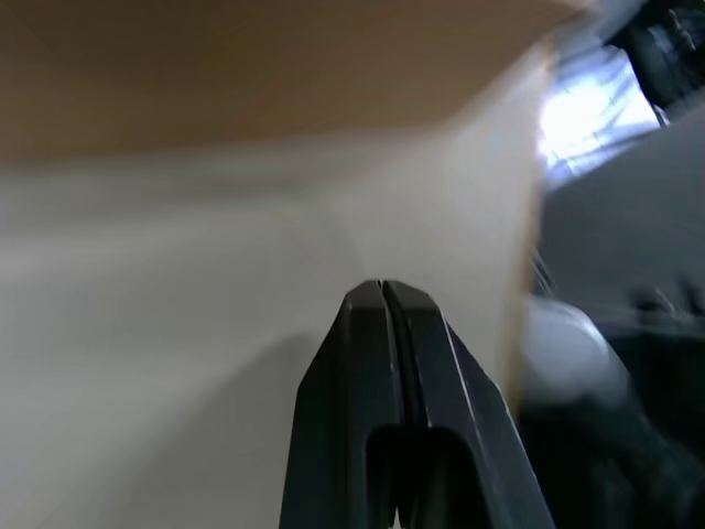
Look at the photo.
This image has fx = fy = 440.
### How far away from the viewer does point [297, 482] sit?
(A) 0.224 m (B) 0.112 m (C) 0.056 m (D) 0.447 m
(C)

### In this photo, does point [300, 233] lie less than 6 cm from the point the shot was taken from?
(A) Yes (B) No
(B)

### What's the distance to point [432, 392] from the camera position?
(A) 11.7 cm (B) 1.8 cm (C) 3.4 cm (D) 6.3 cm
(D)

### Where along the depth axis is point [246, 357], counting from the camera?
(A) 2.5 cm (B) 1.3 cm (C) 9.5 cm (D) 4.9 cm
(C)

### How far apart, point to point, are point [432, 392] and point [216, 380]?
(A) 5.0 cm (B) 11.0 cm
(A)

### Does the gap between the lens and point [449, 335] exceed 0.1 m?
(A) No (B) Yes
(A)

